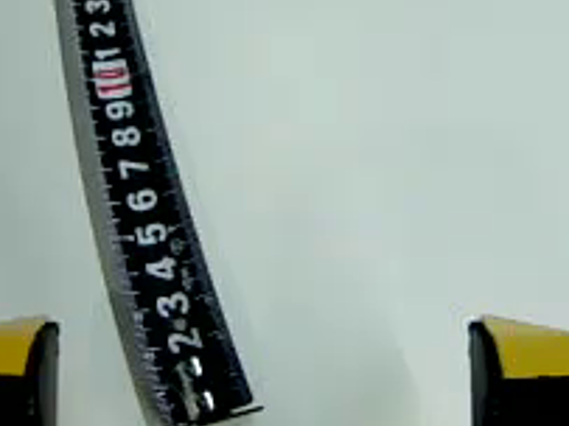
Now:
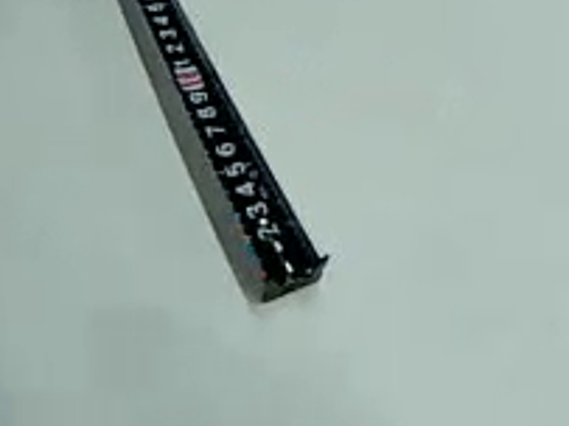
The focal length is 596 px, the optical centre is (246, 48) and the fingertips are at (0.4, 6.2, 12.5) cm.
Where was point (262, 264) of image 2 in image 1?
[166, 391]
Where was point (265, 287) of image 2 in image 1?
[170, 419]
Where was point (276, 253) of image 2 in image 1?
[190, 379]
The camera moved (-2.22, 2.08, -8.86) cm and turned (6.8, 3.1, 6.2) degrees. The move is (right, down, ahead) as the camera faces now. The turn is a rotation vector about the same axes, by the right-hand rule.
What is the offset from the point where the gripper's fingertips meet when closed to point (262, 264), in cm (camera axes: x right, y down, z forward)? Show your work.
Same point in image 1: (166, 391)
Lens distortion: too large to triangulate
Depth ≈ 20.5 cm
Right of the camera ≈ 0.6 cm
Down from the camera ≈ 7.8 cm
Offset = (right, down, depth) − fingertips = (0.6, 7.8, 20.5) − (0.4, 6.2, 12.5) = (0.2, 1.6, 8.0) cm
Would the fingertips close on that exact spot? no
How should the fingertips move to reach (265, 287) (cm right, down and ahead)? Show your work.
Same point in image 1: (170, 419)
Lens distortion: too large to triangulate
Depth ≈ 20.5 cm
Right of the camera ≈ 0.7 cm
Down from the camera ≈ 8.7 cm
Offset = (right, down, depth) − fingertips = (0.7, 8.7, 20.5) − (0.4, 6.2, 12.5) = (0.3, 2.5, 8.0) cm
Would the fingertips close on that exact spot? no
